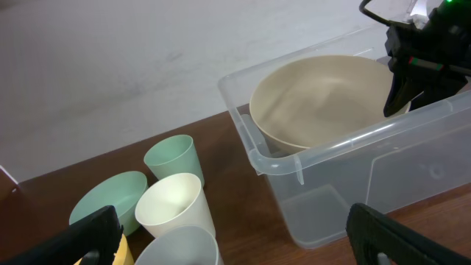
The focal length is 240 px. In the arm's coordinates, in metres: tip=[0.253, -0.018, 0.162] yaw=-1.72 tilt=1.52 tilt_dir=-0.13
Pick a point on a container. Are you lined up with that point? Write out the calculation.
Container: pixel (393, 164)
Spot straight below the gripper: below the image
Error right in the image ≈ 0.124 m
Error up in the image ≈ 0.113 m
Image right, in the arm's axes = (cos(yaw), sin(yaw)) = (cos(-1.72), sin(-1.72)) = (-0.149, -0.989)
Image up, in the arm's axes = (-sin(yaw), cos(yaw)) = (0.989, -0.149)
Move = error right · image right + error up · image up = 0.124 · (-0.149, -0.989) + 0.113 · (0.989, -0.149) = (0.093, -0.139) m
Goal = tip + move = (0.253, -0.018) + (0.093, -0.139) = (0.346, -0.157) m
Distance to move = √(0.093² + (-0.139)²) = 0.167 m
Lined up (within 0.02 m)? 0.167 ≥ 0.02, so no
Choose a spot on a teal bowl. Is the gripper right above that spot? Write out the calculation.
Teal bowl: pixel (118, 192)
Spot straight below the gripper: below the image
Error right in the image ≈ -0.259 m
Error up in the image ≈ 0.242 m
Image right, in the arm's axes = (cos(yaw), sin(yaw)) = (cos(-1.72), sin(-1.72)) = (-0.149, -0.989)
Image up, in the arm's axes = (-sin(yaw), cos(yaw)) = (0.989, -0.149)
Move = error right · image right + error up · image up = -0.259 · (-0.149, -0.989) + 0.242 · (0.989, -0.149) = (0.278, 0.220) m
Goal = tip + move = (0.253, -0.018) + (0.278, 0.220) = (0.531, 0.202) m
Distance to move = √(0.278² + 0.220²) = 0.355 m
Lined up (within 0.02 m)? 0.355 ≥ 0.02, so no
